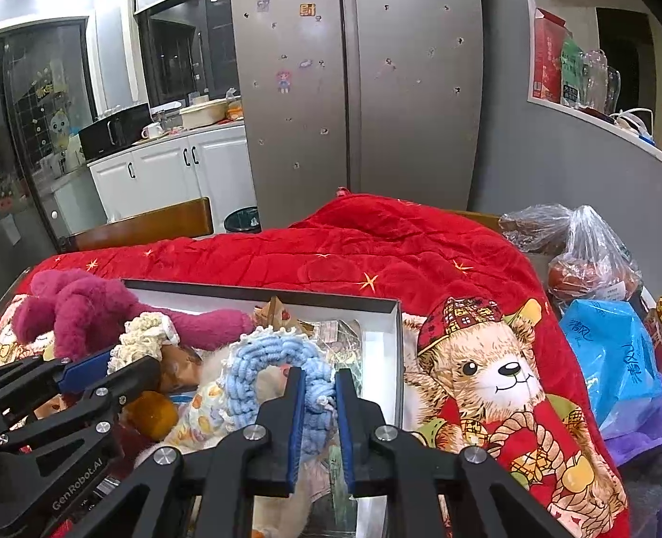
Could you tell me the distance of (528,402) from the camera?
165 mm

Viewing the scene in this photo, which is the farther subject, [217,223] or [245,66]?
[217,223]

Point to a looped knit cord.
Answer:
(265, 361)

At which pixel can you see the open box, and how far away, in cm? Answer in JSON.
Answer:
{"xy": [390, 332], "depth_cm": 23.1}

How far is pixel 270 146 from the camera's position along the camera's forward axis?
1037 mm

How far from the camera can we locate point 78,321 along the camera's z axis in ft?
0.457

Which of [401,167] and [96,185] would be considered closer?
[401,167]

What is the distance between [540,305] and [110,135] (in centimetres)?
209.8

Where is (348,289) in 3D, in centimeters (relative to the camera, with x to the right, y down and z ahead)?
(1.8, 2.1, 30.1)

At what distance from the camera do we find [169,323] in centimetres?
16.6

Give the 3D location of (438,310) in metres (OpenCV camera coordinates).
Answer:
(0.101, 0.037, 0.258)

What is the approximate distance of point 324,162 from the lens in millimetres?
1070

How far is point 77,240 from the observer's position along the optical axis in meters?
0.490

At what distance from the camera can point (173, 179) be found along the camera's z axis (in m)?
1.509

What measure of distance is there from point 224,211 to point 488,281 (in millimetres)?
1635

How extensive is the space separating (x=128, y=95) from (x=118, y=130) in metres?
0.463

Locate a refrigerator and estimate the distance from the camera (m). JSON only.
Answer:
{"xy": [357, 90], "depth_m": 0.889}

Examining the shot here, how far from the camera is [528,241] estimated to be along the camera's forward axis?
0.419m

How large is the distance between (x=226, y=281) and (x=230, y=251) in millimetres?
61
